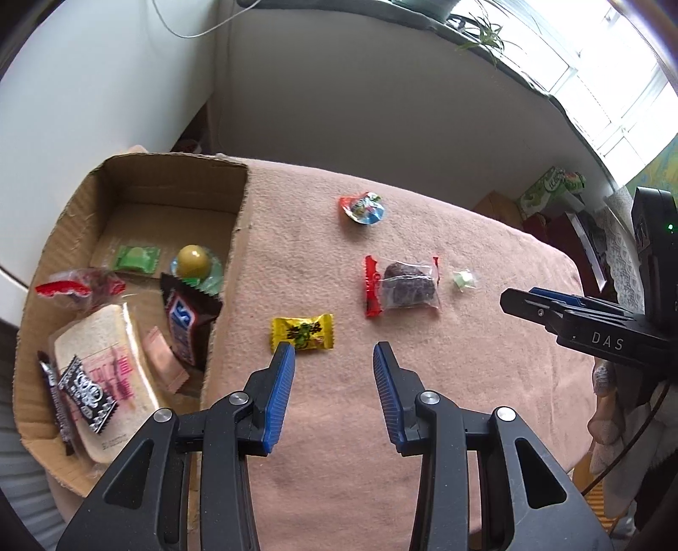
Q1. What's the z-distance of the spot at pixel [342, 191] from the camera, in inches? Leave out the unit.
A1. 10.6

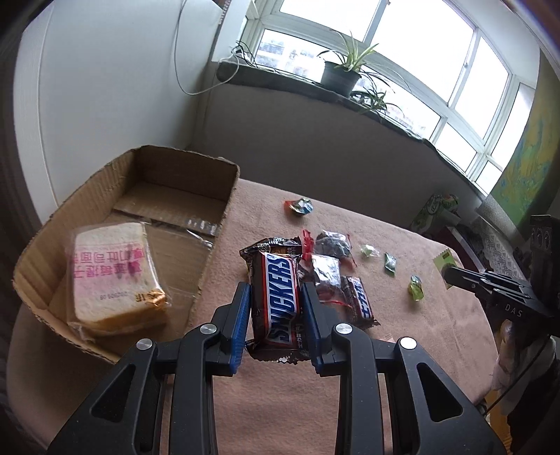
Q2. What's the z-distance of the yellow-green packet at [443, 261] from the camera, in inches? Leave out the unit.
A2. 7.3

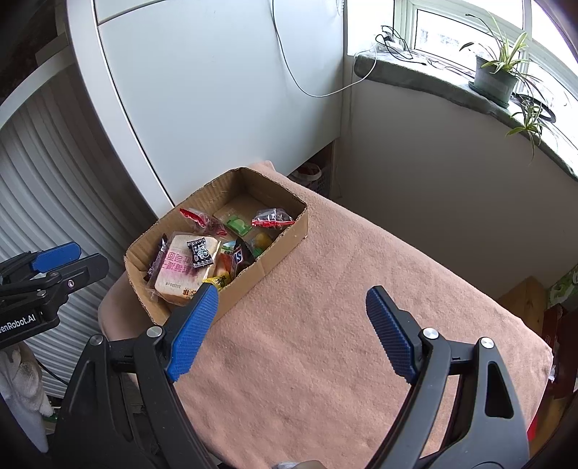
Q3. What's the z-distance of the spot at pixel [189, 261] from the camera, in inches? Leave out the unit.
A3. 11.4

